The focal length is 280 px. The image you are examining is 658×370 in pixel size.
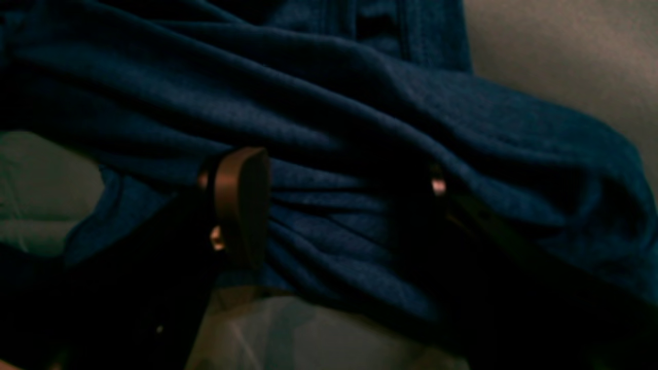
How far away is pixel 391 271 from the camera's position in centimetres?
10.5

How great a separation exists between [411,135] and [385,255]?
4.5cm

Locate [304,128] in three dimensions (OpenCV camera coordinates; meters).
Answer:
(-0.009, -0.021, 0.103)

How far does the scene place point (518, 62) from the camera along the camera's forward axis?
0.376 ft

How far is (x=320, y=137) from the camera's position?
0.336 ft

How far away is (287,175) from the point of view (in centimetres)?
10.5

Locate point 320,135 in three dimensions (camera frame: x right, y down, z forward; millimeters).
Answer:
(-3, -18, 103)

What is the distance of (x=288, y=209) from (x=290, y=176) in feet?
0.05

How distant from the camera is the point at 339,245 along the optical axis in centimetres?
10.7

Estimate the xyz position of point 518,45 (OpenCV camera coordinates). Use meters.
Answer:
(0.077, -0.057, 0.114)

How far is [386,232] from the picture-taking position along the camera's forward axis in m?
0.10

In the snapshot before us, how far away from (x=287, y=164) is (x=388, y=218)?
1.69 inches

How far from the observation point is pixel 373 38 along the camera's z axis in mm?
107

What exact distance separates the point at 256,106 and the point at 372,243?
0.07m

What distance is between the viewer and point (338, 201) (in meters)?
0.11

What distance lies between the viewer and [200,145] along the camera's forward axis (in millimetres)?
107

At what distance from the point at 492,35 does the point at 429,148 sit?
0.06m
